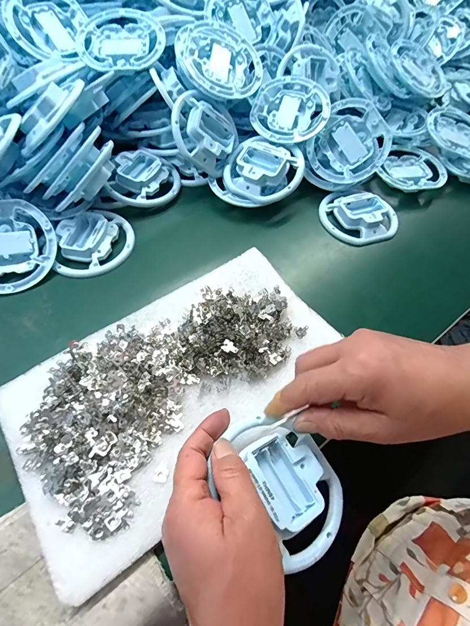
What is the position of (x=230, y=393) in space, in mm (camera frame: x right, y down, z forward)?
(-4, 75, 311)

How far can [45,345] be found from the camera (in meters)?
0.333

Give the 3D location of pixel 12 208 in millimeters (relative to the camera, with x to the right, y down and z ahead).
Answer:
(-249, -118, 374)

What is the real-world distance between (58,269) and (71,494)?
241 mm

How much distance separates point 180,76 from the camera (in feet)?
1.456

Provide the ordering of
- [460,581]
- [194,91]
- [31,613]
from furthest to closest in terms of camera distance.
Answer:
[194,91], [460,581], [31,613]

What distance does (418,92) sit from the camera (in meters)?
0.518

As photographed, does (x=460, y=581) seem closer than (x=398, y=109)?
Yes

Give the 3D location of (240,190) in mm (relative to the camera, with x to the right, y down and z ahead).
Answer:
(8, -161, 439)

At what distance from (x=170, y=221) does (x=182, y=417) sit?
25.8cm

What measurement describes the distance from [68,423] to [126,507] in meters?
0.080

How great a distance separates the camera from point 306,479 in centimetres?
24.3

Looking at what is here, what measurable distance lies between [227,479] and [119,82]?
491 millimetres

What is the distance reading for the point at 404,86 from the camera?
514mm

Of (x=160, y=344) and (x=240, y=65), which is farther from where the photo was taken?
(x=240, y=65)

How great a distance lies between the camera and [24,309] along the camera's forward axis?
0.358m

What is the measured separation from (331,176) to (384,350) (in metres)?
0.323

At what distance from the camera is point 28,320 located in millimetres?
350

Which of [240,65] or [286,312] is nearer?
[286,312]

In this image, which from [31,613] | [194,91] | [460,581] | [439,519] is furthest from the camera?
[194,91]

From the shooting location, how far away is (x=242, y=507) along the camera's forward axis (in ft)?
0.671

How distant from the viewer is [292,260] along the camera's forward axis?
41.9 centimetres

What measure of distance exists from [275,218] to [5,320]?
1.145ft
